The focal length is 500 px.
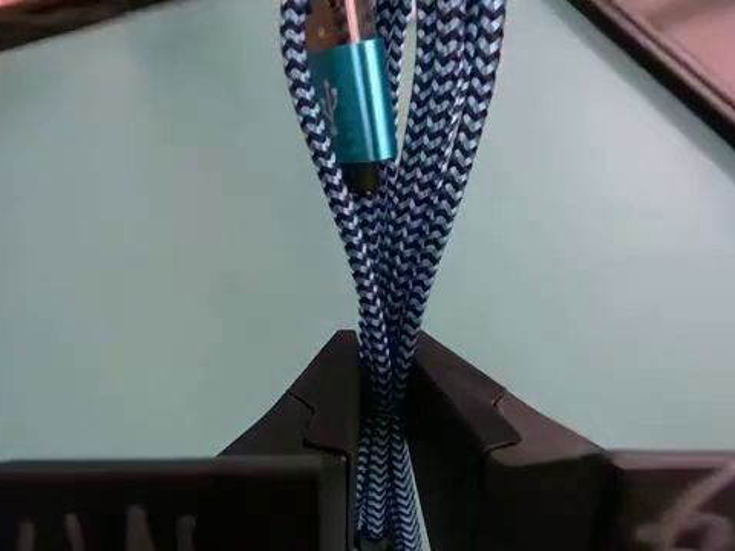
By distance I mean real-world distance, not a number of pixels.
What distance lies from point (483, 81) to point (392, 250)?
0.095 ft

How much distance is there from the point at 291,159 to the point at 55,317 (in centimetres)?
18.8

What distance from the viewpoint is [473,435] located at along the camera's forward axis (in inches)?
2.54

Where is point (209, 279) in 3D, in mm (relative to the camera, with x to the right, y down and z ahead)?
(-101, 2, 313)

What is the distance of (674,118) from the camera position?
1.216ft

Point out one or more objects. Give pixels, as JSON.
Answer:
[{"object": "teal-blue braided cable", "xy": [389, 182]}]

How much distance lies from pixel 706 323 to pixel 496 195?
14.2 cm

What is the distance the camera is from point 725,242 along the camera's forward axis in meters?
0.319

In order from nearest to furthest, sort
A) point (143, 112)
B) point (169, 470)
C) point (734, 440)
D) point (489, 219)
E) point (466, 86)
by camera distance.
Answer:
1. point (169, 470)
2. point (466, 86)
3. point (734, 440)
4. point (489, 219)
5. point (143, 112)

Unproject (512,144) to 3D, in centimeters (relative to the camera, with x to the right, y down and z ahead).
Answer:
(10.3, -9.3, 36.2)

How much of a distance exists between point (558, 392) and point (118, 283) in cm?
27.1

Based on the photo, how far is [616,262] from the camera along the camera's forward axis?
1.024 ft

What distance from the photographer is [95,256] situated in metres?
0.325

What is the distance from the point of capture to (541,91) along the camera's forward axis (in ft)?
1.273

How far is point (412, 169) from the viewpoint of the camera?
0.256 ft

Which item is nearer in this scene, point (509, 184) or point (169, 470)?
point (169, 470)

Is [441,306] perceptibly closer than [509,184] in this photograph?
Yes

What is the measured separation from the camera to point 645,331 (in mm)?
289
